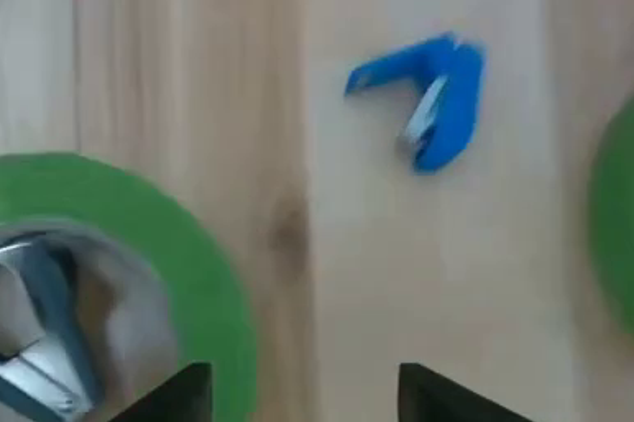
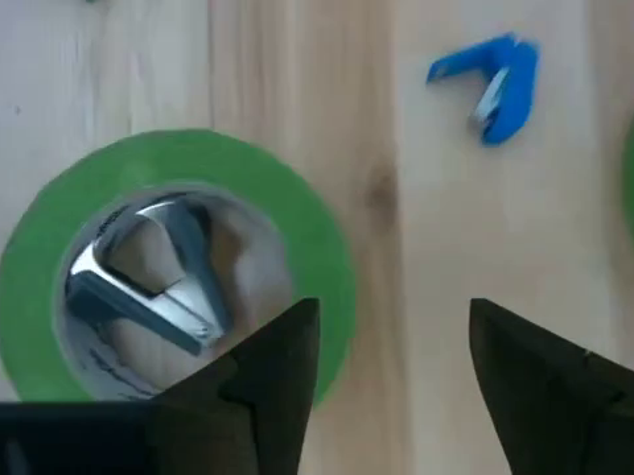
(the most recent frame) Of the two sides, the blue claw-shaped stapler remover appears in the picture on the right.
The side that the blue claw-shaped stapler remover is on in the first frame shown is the right.
